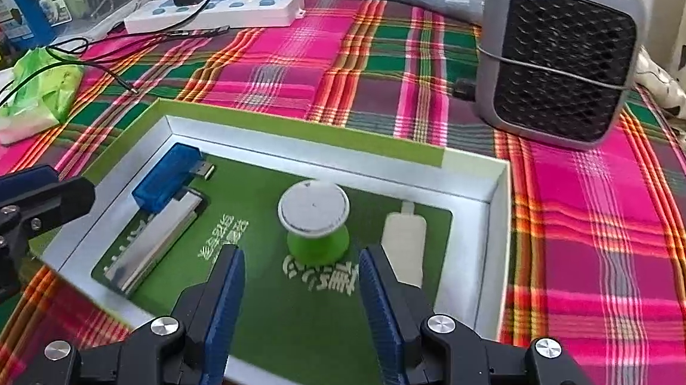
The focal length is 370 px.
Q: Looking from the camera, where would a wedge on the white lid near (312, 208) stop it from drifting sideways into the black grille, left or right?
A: right
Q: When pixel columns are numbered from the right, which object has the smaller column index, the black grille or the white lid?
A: the black grille
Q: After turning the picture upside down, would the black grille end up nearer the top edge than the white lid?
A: no
